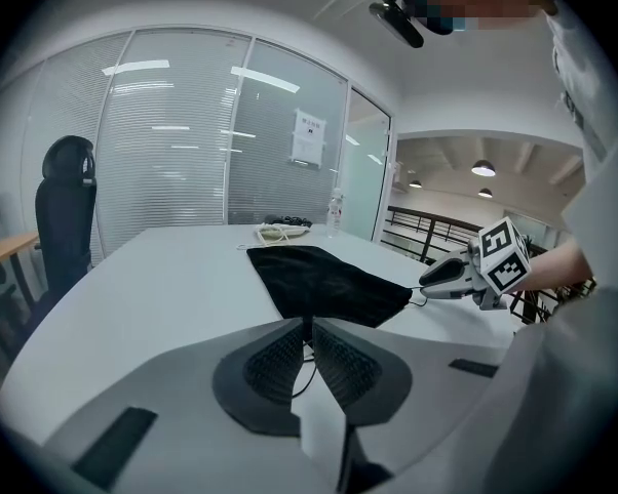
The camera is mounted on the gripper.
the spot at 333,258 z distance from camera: 17 in.
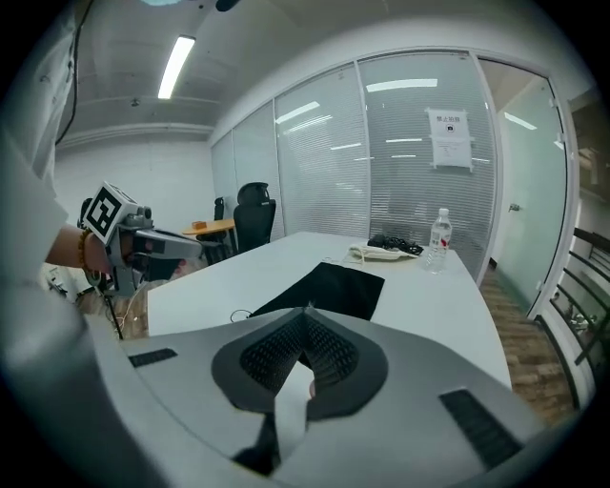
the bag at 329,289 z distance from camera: 16 in.
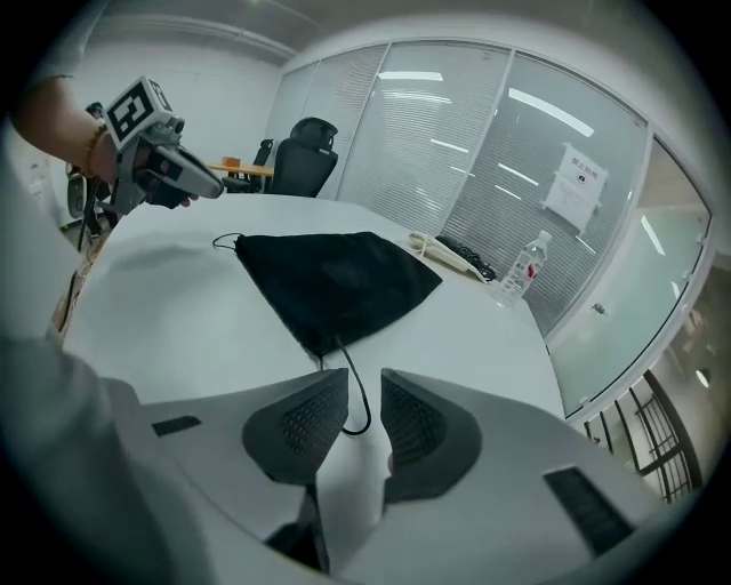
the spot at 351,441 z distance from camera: 4 in.
